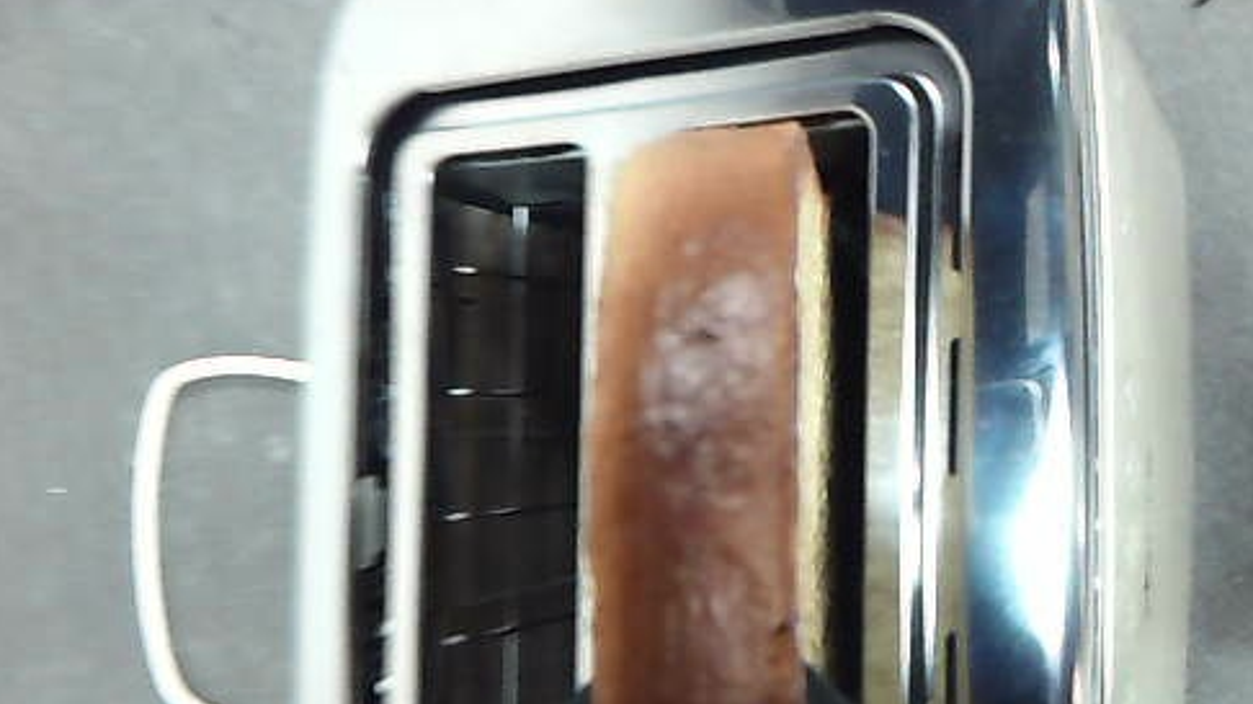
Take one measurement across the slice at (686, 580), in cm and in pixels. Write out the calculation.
Physical size ≈ 1.5 cm
Edges: (593, 580), (794, 581)
Size in pixels = √((794 − 593)² + (581 − 580)²) = 201 px
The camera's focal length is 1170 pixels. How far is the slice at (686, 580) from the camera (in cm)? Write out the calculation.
Distance = focal length × physical size / size in pixels = 1170 × 1.5 / 201 = 8.7 cm
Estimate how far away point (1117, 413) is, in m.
0.188
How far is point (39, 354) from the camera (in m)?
0.549
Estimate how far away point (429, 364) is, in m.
0.233
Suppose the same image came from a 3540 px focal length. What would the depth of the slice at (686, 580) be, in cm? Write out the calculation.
Distance = focal length × physical size / size in pixels = 3540 × 1.5 / 201 = 26.4 cm
